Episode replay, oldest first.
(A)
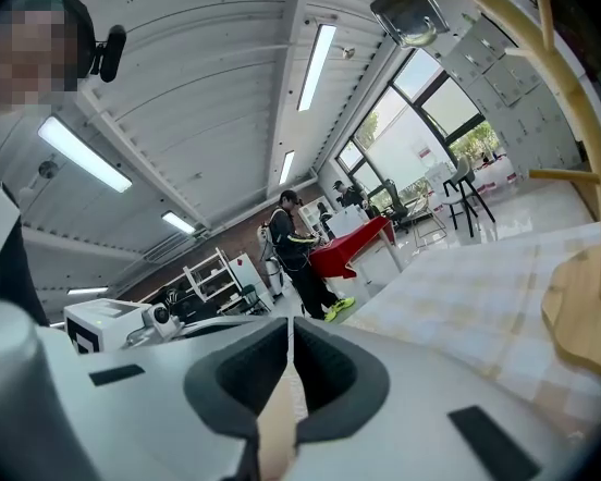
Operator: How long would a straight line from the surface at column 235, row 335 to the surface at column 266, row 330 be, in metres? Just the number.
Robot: 0.02
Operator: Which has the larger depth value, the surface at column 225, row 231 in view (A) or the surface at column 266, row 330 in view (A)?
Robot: surface at column 225, row 231 in view (A)
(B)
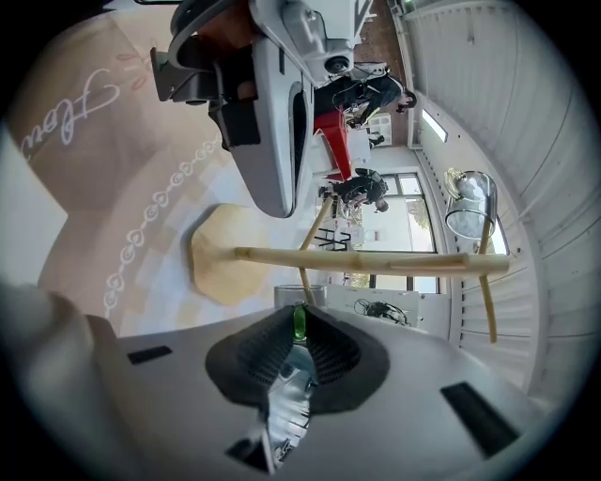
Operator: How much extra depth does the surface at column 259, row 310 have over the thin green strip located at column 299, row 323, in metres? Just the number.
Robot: 0.17
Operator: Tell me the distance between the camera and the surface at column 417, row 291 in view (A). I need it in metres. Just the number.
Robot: 0.29
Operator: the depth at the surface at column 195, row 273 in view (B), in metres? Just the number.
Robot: 0.15
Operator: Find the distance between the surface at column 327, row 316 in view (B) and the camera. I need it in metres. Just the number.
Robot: 0.09
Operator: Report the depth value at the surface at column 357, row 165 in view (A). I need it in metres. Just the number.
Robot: 4.03
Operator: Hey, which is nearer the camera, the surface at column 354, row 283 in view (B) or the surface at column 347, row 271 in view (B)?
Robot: surface at column 347, row 271 in view (B)
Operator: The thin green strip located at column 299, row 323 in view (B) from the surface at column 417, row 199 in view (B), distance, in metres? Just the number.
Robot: 4.64
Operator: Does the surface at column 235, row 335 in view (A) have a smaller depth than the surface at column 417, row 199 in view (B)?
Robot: Yes.
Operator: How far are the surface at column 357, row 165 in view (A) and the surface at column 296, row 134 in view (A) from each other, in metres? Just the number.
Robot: 1.87
